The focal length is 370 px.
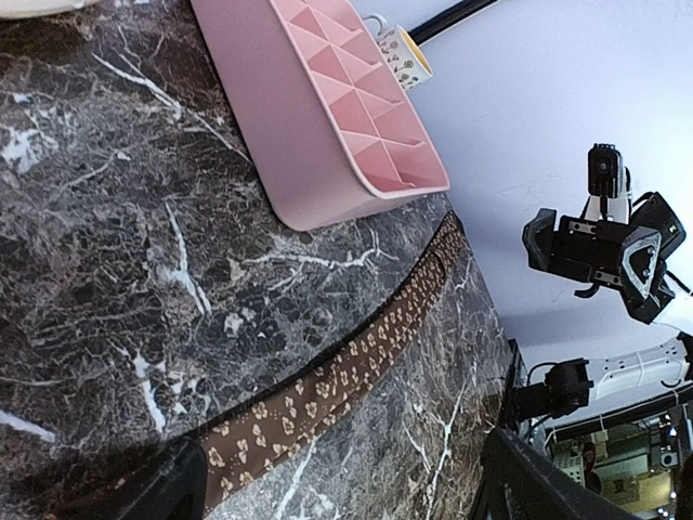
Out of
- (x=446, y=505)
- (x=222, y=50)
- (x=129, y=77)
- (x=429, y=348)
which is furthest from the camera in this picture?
(x=429, y=348)

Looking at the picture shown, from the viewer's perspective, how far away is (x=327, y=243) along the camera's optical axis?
326 mm

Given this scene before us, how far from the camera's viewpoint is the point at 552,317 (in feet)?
2.429

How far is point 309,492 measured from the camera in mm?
207

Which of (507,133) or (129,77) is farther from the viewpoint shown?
(507,133)

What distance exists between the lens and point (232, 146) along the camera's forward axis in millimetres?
271

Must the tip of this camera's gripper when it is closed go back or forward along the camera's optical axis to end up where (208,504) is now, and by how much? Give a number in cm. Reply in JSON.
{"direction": "forward", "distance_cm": 5.9}

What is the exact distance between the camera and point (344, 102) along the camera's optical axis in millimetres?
340

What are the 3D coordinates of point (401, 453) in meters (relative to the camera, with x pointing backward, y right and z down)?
(-0.297, 0.056, 0.170)

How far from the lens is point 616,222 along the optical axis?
0.971 ft

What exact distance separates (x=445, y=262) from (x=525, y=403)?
30.8cm

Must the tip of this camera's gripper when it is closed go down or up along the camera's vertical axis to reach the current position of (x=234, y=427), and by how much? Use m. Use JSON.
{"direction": "down", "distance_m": 0.035}

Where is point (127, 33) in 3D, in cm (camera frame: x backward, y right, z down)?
(-21.5, -16.1, -17.4)

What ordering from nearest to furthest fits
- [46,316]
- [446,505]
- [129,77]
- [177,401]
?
[46,316] < [177,401] < [129,77] < [446,505]

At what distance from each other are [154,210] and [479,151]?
2.357 ft

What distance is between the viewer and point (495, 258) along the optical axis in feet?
2.553

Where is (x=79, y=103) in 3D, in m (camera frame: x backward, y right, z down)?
(-0.172, -0.155, -0.095)

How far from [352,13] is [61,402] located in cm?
51.1

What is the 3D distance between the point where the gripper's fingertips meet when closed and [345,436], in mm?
178

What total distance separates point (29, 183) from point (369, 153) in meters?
0.280

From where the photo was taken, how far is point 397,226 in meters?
0.463

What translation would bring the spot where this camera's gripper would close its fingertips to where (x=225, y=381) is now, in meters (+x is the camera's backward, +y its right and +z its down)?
(-0.104, -0.065, 0.014)

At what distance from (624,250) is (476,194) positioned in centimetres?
55.9

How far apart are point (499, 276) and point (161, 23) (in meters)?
0.779

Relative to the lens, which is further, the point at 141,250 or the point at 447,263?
the point at 447,263

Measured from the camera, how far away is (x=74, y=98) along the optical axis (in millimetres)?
170

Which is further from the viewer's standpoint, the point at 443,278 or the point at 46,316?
the point at 443,278
